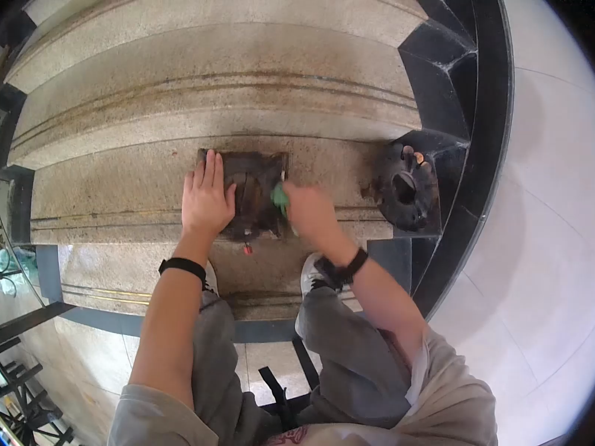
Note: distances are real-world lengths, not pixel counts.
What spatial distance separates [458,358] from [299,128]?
21.36 inches

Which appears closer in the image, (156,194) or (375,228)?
(156,194)

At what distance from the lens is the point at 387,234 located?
0.59 m

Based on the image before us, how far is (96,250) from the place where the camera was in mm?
575

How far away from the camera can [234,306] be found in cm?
66.3

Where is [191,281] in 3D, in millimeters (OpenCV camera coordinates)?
(-145, 80, 283)

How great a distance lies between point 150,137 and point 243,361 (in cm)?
92.4

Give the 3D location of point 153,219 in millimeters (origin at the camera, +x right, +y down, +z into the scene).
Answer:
(-350, -12, 477)

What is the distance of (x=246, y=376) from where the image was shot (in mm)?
849

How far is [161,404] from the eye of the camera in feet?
0.41

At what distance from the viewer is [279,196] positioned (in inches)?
17.17

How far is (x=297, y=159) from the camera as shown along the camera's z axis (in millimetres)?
551

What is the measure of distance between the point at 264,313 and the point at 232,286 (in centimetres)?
13.3

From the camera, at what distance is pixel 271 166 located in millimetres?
466

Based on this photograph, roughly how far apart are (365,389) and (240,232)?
0.36 meters

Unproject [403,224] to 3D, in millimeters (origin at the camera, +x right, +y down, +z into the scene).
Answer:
(269, 2, 534)

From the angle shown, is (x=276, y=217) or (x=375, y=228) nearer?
(x=276, y=217)

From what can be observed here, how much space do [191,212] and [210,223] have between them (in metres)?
0.04

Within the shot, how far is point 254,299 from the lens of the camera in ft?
2.22

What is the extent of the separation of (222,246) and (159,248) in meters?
0.22
